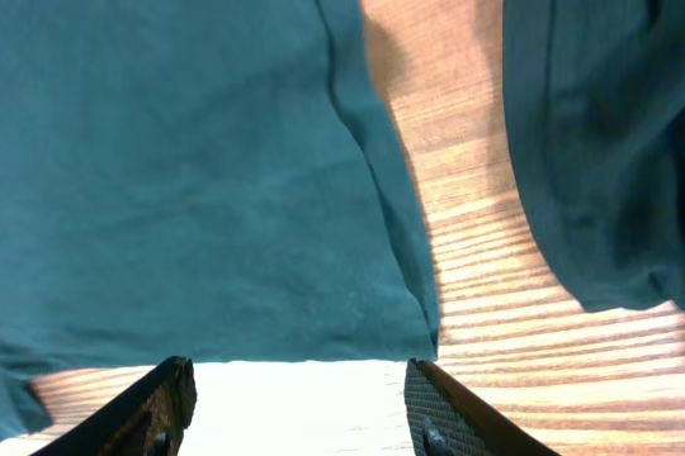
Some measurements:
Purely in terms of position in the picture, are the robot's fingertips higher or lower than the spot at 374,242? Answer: The robot's fingertips are lower in the picture.
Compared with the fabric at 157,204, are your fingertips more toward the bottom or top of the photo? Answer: The fingertips are nearer the bottom of the photo than the fabric at 157,204.
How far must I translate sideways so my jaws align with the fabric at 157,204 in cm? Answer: Something like 8.4 cm left.
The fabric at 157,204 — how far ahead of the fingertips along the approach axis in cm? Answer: 15.2 cm in the pointing direction.
